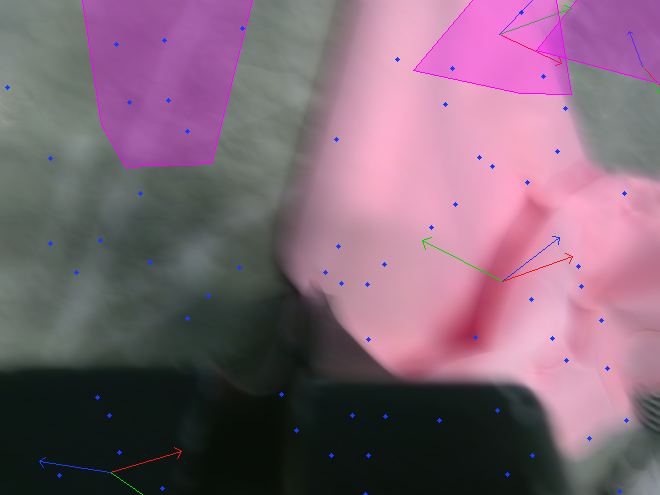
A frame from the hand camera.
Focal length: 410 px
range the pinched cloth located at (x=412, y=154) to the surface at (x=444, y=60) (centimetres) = 4
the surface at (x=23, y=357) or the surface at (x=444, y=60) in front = surface at (x=23, y=357)
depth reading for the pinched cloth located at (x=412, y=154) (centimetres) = 16
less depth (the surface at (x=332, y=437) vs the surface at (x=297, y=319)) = surface at (x=332, y=437)
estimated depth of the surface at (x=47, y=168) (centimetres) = 10
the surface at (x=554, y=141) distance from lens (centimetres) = 22
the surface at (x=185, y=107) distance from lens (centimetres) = 12
